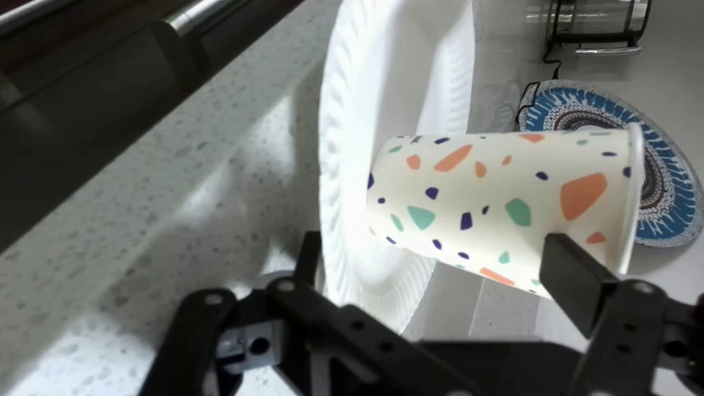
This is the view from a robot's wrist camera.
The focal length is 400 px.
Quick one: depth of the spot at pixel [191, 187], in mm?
Maybe 106mm.
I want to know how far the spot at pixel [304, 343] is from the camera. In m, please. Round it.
Looks like 0.10m.
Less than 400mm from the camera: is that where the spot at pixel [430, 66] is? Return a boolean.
true
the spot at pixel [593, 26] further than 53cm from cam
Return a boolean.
true
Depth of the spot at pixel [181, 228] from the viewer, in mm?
102mm.
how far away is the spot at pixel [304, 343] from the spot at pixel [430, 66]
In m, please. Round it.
0.22m
